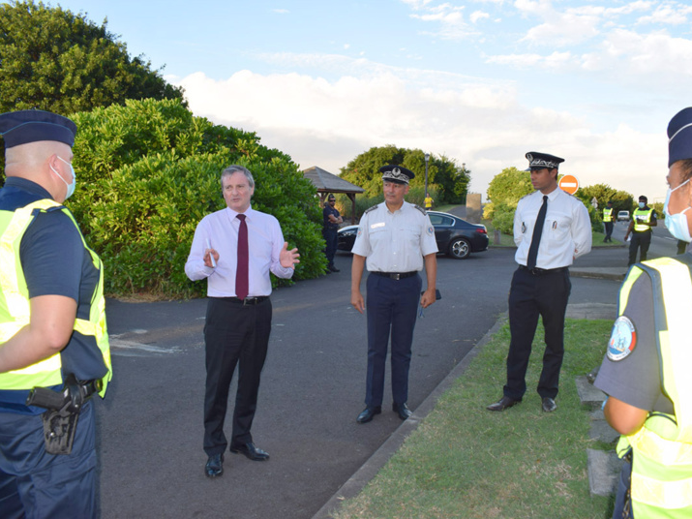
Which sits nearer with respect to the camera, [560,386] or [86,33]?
[560,386]

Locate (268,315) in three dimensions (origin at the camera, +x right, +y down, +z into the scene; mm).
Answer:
(-571, 411, 4147)

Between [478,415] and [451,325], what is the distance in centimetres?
402

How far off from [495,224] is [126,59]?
21689 millimetres

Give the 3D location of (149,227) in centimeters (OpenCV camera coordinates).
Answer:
(-404, -67, 1157)

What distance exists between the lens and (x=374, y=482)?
3657 millimetres

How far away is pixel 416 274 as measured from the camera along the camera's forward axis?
16.9 feet

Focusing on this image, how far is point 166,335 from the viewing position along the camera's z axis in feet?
26.3

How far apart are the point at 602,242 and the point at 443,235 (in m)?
14.1

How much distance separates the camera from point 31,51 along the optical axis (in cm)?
2680

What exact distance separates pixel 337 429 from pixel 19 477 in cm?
298

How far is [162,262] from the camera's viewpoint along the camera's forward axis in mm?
11094

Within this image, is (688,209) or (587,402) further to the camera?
(587,402)

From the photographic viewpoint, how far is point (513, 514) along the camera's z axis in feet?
10.8

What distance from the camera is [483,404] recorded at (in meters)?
5.12

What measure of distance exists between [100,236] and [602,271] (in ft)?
39.9

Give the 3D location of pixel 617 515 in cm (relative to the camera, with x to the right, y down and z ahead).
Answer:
(82, 77, 169)

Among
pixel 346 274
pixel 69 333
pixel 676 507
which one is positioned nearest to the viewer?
pixel 676 507

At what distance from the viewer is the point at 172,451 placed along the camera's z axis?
14.1 feet

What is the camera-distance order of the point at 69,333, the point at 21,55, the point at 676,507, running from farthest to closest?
the point at 21,55
the point at 69,333
the point at 676,507

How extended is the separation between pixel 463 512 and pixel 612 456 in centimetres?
129

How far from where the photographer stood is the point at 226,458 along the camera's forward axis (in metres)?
4.24

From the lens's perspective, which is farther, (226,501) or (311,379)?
(311,379)
